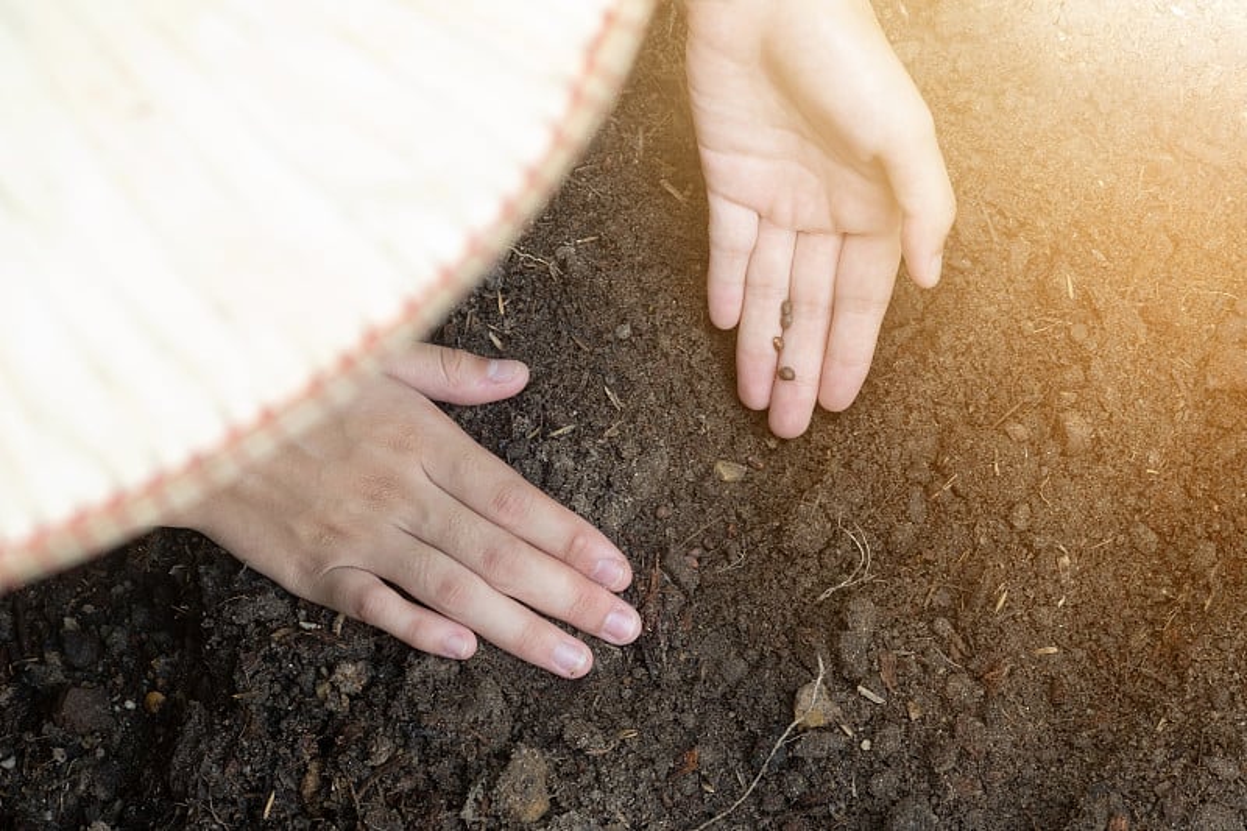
Q: How far is the small stone seen at 524,788 to the dry twig seen at 769,756?
Options: 89 millimeters | 129 millimeters
A: 89 millimeters
Q: What's the physical length of the small stone seen at 524,788?
Options: 27 millimeters | 53 millimeters
A: 27 millimeters
Q: Can I get the width of the small stone seen at 524,788?
Options: 18 millimeters | 39 millimeters
A: 18 millimeters
Q: Give me the range from the camera to the dry twig seen at 769,756.
Options: 626 millimeters | 1093 millimeters
A: 626 millimeters
Q: How far should the jaws open to grab the dry twig seen at 769,756 (mm)?
A: 2 millimeters.
Q: Depth estimate for the small stone seen at 524,788, please.
Options: 343 millimeters | 1099 millimeters | 614 millimeters | 191 millimeters
A: 614 millimeters
